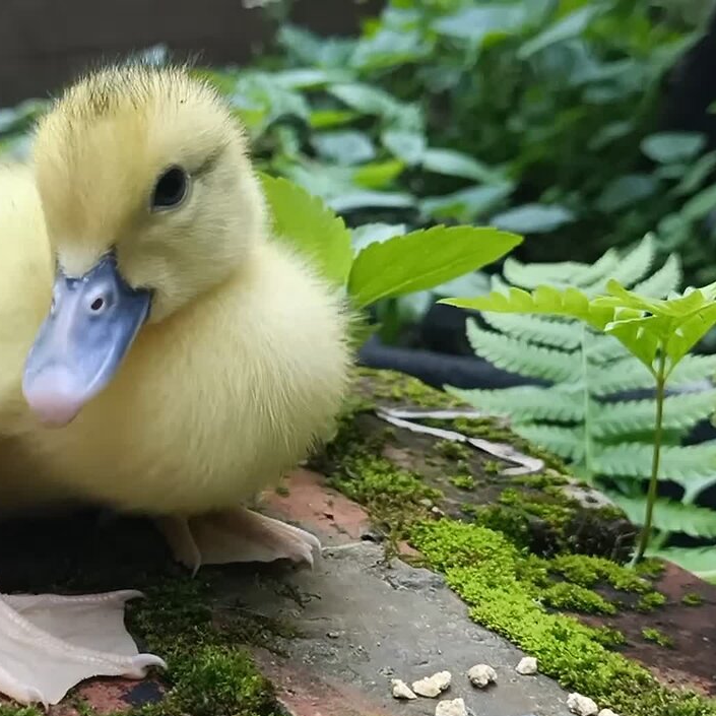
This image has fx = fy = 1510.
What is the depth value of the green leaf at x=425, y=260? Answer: 34.8 cm
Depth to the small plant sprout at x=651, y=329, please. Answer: 29.6 cm
